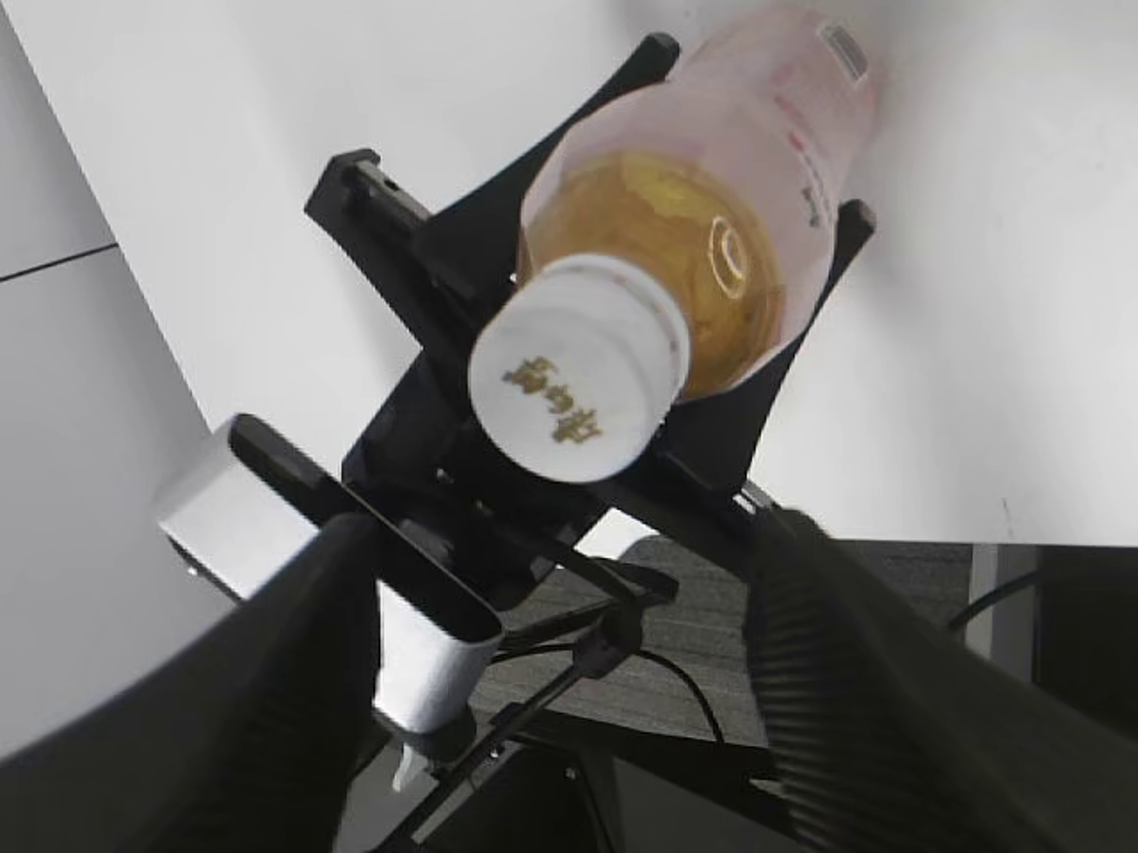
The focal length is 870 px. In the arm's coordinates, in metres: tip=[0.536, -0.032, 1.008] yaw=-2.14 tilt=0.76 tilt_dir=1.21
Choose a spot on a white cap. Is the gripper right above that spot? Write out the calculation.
White cap: pixel (578, 368)
Spot straight below the gripper: (1067, 178)
Error right in the image ≈ -0.018 m
Error up in the image ≈ 0.016 m (as if seen from straight overhead; perspective puts the point's pixel below the landing spot)
Image right, in the arm's axes = (cos(yaw), sin(yaw)) = (cos(-2.14), sin(-2.14)) = (-0.539, -0.842)
Image up, in the arm's axes = (-sin(yaw), cos(yaw)) = (0.842, -0.539)
Move = error right × image right + error up × image up = -0.018 × (-0.539, -0.842) + 0.016 × (0.842, -0.539) = (0.023, 0.007) m
Target = tip + move = (0.536, -0.032) + (0.023, 0.007) = (0.559, -0.025) m
Distance to move = √(0.023² + 0.007²) = 0.024 m
Lined up (within 0.02 m)? 0.024 ≥ 0.02, so no
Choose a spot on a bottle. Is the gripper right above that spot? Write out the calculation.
Bottle: pixel (681, 212)
Spot straight below the gripper: (1067, 178)
Error right in the image ≈ -0.031 m
Error up in the image ≈ 0.026 m (as if seen from straight overhead; perspective puts the point's pixel below the landing spot)
Image right, in the arm's axes = (cos(yaw), sin(yaw)) = (cos(-2.14), sin(-2.14)) = (-0.539, -0.842)
Image up, in the arm's axes = (-sin(yaw), cos(yaw)) = (0.842, -0.539)
Move = error right × image right + error up × image up = -0.031 × (-0.539, -0.842) + 0.026 × (0.842, -0.539) = (0.039, 0.012) m
Target = tip + move = (0.536, -0.032) + (0.039, 0.012) = (0.575, -0.020) m
Distance to move = √(0.039² + 0.012²) = 0.041 m
Lined up (within 0.02 m)? 0.041 ≥ 0.02, so no
